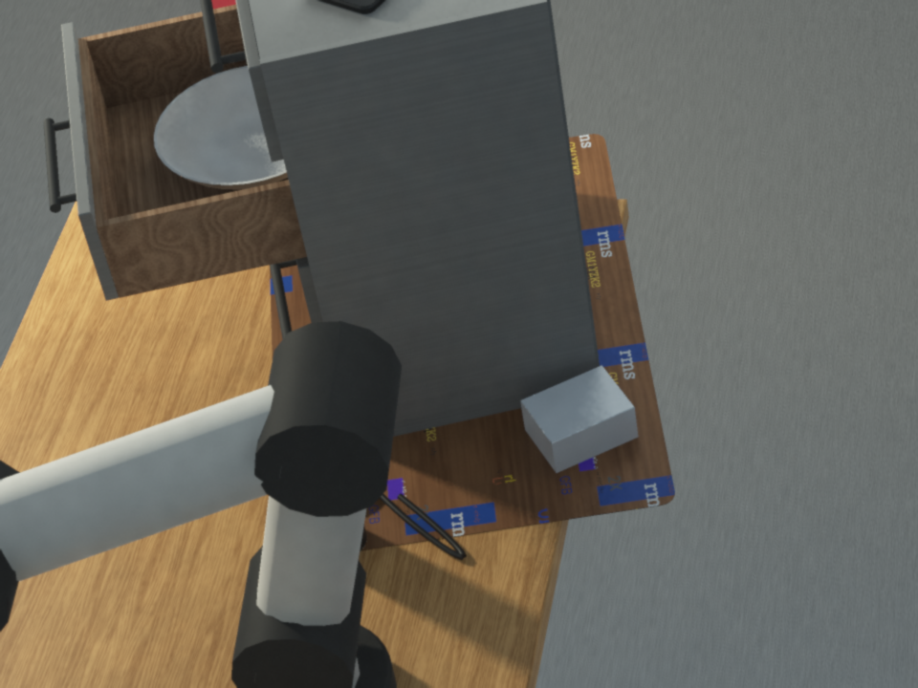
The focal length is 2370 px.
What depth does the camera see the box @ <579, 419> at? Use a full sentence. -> From the look of it, the box @ <579, 419> is 2.29 m from the camera.
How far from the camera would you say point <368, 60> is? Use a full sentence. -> Point <368, 60> sits 2.05 m from the camera.
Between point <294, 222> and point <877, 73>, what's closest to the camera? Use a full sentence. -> In the comparison between point <294, 222> and point <877, 73>, the closer to the camera is point <294, 222>.
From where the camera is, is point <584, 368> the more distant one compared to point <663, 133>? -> no
